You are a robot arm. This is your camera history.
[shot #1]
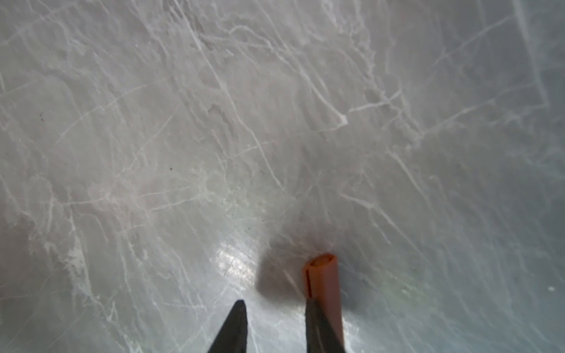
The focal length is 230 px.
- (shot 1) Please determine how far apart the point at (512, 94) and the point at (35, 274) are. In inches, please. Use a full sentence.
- Measured point to point, the point at (512, 94) and the point at (35, 274) are 9in apart.
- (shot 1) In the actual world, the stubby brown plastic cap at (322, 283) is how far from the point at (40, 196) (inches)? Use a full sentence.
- A straight line from the stubby brown plastic cap at (322, 283) to the point at (40, 196) would be 6in long.
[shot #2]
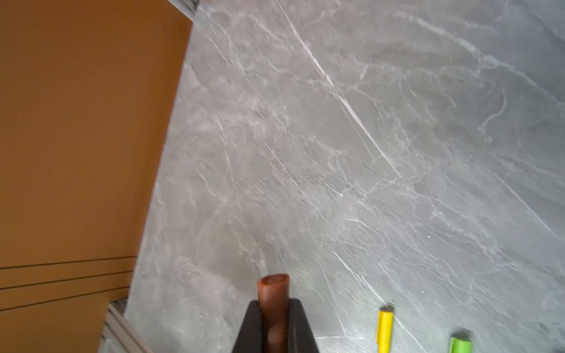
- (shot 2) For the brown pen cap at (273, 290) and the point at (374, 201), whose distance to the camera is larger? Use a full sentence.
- Of the brown pen cap at (273, 290) and the point at (374, 201), the one farther from the camera is the point at (374, 201).
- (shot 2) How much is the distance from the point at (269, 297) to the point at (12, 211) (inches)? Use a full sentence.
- The distance separating the point at (269, 297) and the point at (12, 211) is roughly 22in.
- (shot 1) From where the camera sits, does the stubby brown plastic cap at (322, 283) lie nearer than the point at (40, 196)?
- Yes
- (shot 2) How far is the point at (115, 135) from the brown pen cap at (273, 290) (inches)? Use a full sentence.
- Between the point at (115, 135) and the brown pen cap at (273, 290), the distance is 22in.
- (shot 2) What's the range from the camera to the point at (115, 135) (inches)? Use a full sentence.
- Looking through the camera, the point at (115, 135) is about 20in away.
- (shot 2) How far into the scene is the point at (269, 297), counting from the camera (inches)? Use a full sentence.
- The photo places the point at (269, 297) at a depth of 3in.
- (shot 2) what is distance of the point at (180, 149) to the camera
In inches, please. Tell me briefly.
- The point at (180, 149) appears at a camera distance of 20in.
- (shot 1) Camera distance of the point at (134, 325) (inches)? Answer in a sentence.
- The distance from the camera to the point at (134, 325) comes out to 5in.
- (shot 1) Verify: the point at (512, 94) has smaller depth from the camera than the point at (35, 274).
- Yes
